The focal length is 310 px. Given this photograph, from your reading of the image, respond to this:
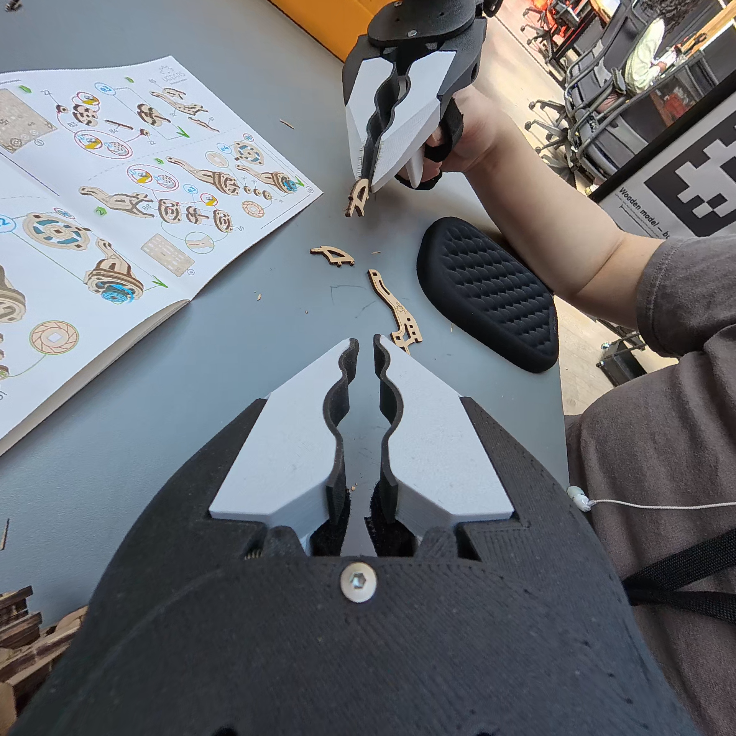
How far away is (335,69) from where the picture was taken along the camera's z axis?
337 mm

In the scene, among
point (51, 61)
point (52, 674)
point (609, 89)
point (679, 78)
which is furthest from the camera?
point (609, 89)

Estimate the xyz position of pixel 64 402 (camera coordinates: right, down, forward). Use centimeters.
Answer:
(-13.1, 1.5, 13.4)

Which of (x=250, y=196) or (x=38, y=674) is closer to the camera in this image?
(x=38, y=674)

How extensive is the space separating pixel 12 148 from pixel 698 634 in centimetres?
46.5

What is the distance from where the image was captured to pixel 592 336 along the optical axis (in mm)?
2128

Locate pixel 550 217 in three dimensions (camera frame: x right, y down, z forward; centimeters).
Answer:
(19.7, -16.3, 33.3)

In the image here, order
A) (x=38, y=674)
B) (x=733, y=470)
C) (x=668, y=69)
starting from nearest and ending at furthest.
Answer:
(x=38, y=674) < (x=733, y=470) < (x=668, y=69)

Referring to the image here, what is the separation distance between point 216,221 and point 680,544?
0.37 m

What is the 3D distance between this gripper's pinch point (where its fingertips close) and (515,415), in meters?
0.19

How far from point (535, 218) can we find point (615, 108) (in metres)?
2.97

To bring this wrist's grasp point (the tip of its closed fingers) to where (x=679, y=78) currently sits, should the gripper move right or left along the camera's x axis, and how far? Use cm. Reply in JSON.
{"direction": "right", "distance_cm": 184.1}

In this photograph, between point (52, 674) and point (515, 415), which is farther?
point (515, 415)

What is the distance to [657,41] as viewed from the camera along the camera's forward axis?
2.12m

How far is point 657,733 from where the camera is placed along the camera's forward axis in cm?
3.8

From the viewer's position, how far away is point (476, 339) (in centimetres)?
29.1

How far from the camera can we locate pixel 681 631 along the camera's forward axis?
0.19 metres

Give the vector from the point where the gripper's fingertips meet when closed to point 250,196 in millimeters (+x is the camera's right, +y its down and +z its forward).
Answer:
(-82, -106, 64)

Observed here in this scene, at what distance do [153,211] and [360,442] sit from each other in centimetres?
18.1

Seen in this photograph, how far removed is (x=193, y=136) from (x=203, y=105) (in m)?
0.04

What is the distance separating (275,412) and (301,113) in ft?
1.03

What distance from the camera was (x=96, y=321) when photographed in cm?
13.5

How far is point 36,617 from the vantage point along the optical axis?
3.07 inches

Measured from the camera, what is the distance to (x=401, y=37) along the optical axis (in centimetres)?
20.3

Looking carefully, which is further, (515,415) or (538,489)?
(515,415)

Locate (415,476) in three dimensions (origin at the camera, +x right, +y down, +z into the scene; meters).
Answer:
(0.011, 0.025, 0.072)

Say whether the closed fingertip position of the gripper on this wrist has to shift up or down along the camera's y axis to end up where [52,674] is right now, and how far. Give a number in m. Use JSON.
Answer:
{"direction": "down", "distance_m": 0.058}
